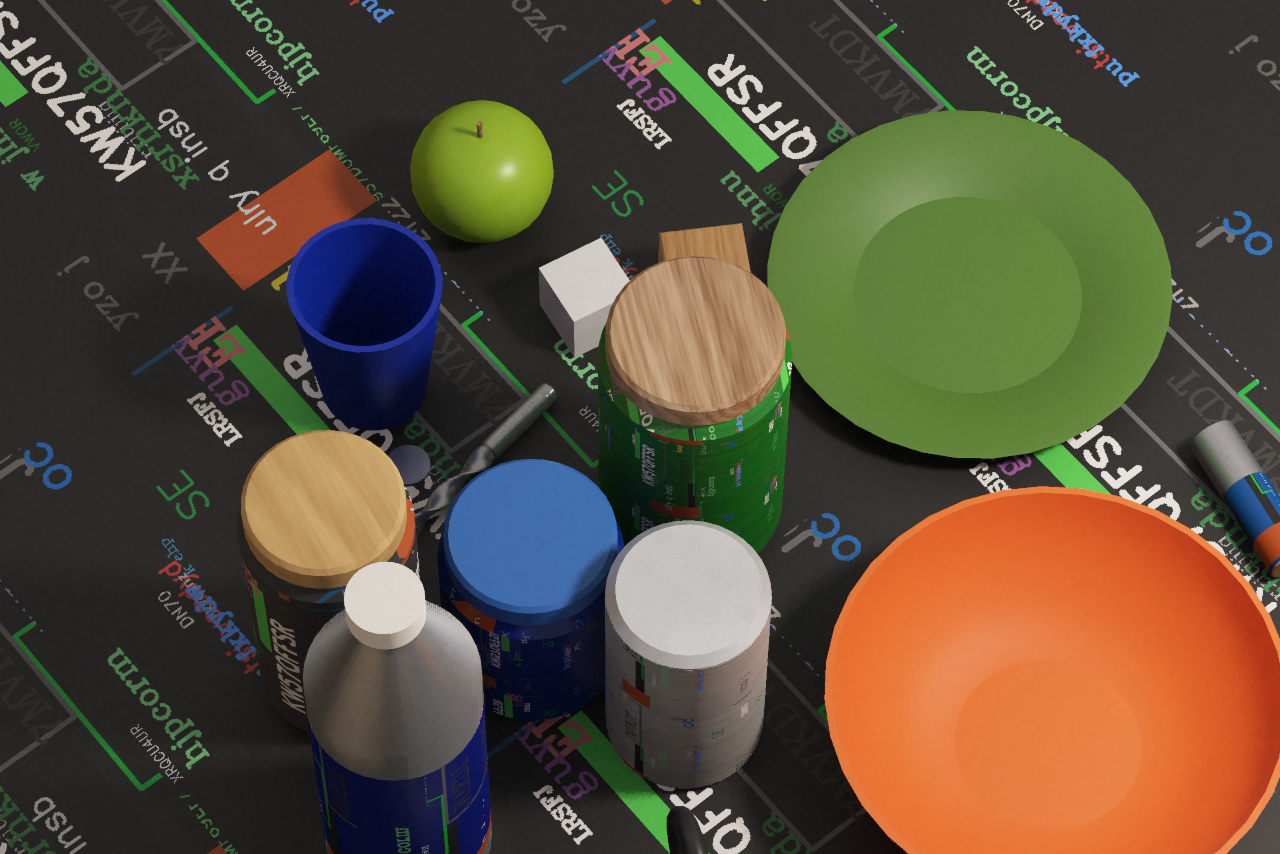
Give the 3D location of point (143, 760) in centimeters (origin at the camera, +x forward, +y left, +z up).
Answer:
(184.3, 20.7, -13.9)

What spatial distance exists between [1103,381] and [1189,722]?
0.164 m

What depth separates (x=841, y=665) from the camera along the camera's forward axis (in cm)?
181.7

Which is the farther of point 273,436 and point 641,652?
point 273,436

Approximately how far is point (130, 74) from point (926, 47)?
1.191 ft

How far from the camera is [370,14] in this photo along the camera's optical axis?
2.025 metres

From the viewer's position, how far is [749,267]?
6.294 ft

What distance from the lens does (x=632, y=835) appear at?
1.828m

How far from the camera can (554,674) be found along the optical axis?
181.0cm

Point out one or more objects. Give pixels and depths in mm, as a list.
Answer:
- jar (531, 584): 1769 mm

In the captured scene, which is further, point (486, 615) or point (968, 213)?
point (968, 213)

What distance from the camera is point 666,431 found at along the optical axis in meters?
1.772

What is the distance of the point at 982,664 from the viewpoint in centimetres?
186.1

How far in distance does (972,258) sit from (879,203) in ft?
0.159

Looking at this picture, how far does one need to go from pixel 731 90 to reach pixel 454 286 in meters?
0.161

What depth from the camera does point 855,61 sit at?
2013 mm

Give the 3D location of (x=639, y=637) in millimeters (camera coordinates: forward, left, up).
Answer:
(1736, 0, -83)
